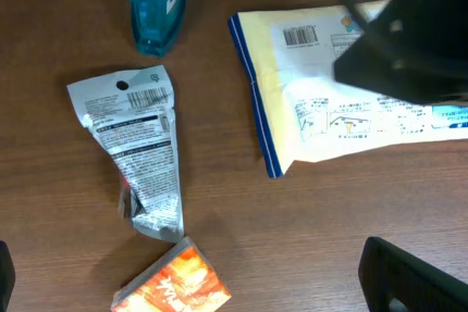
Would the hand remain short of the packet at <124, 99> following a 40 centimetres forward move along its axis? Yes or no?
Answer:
no
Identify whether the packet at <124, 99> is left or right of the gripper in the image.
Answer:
left
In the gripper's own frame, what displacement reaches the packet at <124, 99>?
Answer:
left 4.8 centimetres, then down 2.2 centimetres, then forward 18.1 centimetres
